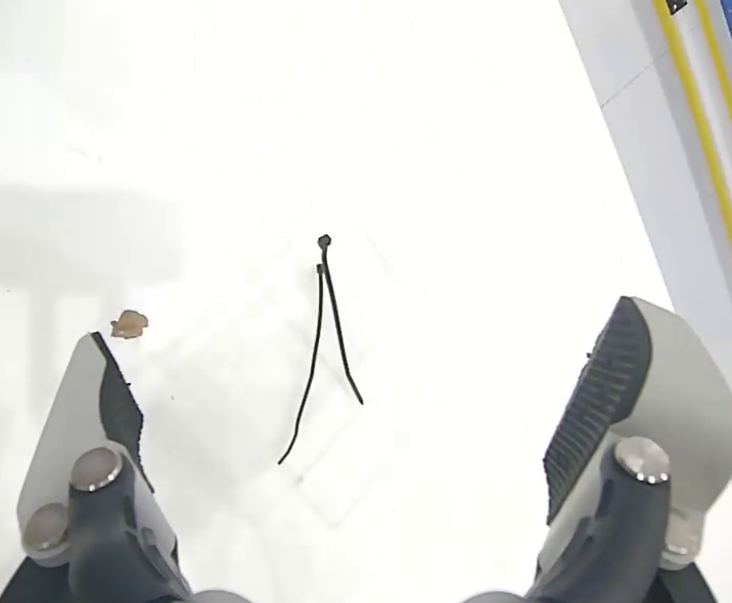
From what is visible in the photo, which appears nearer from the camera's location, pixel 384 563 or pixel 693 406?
pixel 693 406

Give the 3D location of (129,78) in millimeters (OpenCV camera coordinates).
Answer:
(-99, -90, 200)

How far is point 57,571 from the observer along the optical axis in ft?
0.266

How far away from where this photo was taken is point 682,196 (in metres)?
1.694

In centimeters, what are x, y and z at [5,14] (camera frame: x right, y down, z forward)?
(-13.6, -10.6, 17.7)

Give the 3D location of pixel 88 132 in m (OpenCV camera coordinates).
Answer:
(-0.110, -0.064, 0.192)

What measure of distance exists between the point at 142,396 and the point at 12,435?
0.144 ft

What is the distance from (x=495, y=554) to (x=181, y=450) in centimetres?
20.4

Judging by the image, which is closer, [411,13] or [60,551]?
[60,551]

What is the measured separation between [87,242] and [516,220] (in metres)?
0.245

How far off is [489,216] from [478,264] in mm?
32

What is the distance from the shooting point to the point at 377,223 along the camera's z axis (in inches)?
10.38

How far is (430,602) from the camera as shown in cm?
27.8

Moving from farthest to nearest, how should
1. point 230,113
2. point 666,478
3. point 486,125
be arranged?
point 486,125
point 230,113
point 666,478

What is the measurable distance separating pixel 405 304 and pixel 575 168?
18.7 cm

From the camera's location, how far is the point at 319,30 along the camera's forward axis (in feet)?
0.811

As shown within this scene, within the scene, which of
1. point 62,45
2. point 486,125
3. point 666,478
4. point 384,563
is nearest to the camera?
point 666,478

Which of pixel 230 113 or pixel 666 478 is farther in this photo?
pixel 230 113

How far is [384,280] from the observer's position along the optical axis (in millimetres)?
265

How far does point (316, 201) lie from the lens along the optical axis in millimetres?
244

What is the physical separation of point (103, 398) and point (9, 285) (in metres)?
0.114

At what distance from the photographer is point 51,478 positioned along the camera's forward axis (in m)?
0.086

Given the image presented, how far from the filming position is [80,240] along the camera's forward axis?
0.625 ft
